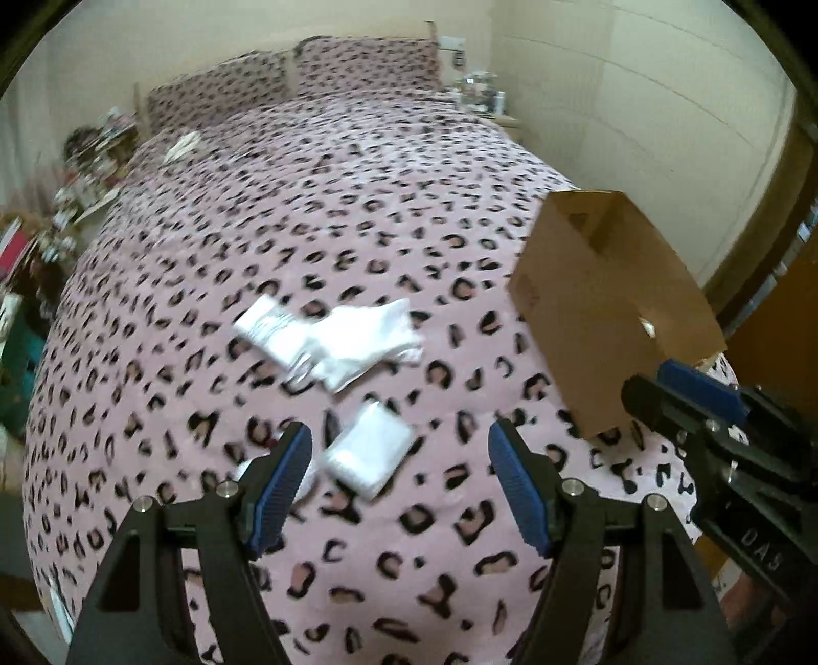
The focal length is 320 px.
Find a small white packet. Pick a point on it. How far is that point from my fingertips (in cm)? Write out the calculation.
Where the fingertips would meet: pixel (400, 424), depth ≈ 13.1 cm
Small white packet: pixel (369, 450), depth ≈ 27.7 cm
Forward = object depth - fingertip depth = 27.7 - 13.1 = 14.6 cm
Right of the fingertips ≈ -2.8 cm
Down from the fingertips ≈ 6.5 cm
Straight-line distance = √(forward² + right² + down²) = √(14.6² + (-2.8)² + 6.5²) = 16.2 cm
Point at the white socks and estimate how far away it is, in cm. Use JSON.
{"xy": [333, 340], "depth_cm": 31.4}
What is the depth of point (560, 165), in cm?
125.2
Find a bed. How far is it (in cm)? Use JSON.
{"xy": [358, 215], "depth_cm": 51.1}
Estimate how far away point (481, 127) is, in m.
0.863
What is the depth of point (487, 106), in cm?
141.1
